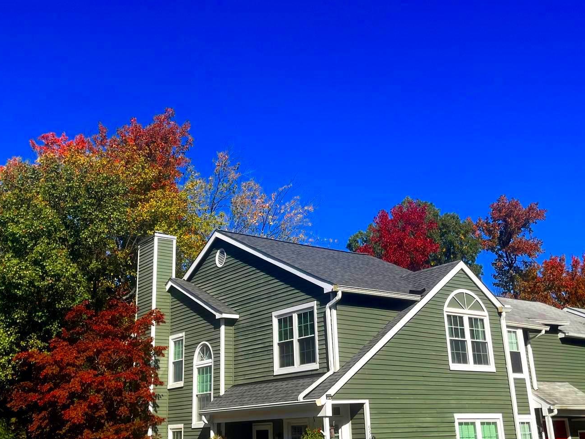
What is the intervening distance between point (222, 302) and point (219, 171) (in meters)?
20.4

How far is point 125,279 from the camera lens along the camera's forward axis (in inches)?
1258

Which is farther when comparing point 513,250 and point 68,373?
point 513,250

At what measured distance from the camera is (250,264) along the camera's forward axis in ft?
74.4

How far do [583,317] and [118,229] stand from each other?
76.1 feet

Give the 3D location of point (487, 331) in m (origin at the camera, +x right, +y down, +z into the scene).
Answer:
(6.38, 3.64, 22.35)

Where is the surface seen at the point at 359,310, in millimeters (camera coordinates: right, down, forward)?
(1955, 2654, 19912)

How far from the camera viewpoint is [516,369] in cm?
2380

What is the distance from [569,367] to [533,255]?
33.2 m

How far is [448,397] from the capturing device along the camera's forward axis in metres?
20.5

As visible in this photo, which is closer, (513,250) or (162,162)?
(162,162)

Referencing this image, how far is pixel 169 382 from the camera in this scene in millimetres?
24410

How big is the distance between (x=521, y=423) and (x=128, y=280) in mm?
18432

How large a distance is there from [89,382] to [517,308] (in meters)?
17.5

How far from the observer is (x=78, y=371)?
68.5ft

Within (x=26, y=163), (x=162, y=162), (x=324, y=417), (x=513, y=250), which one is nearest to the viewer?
(x=324, y=417)

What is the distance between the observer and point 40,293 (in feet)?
80.3

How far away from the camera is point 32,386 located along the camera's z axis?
2199cm

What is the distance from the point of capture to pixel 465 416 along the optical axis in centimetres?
2070

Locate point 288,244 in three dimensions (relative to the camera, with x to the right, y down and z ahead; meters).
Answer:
(-0.16, 0.88, 24.33)

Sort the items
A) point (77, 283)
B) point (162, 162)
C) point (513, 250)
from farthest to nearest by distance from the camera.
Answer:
point (513, 250), point (162, 162), point (77, 283)

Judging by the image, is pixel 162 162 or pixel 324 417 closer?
pixel 324 417

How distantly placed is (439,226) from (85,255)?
3819 centimetres
